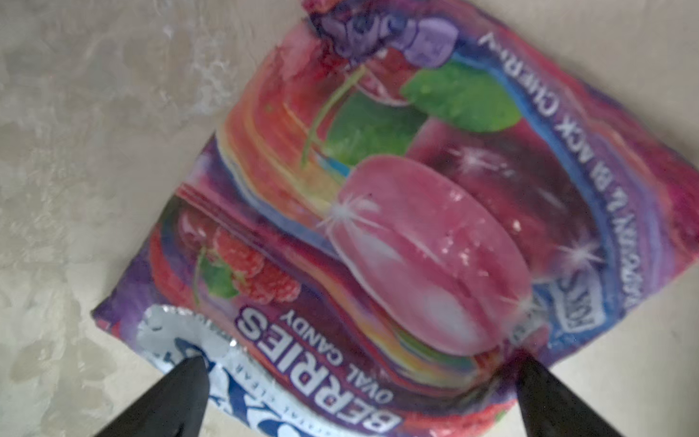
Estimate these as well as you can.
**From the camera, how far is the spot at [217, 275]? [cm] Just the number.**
8.4

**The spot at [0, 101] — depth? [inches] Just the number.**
4.0

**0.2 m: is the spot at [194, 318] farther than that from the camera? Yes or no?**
No

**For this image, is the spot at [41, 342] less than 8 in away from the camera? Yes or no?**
Yes

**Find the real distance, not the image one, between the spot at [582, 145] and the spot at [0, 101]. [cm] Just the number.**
16.9

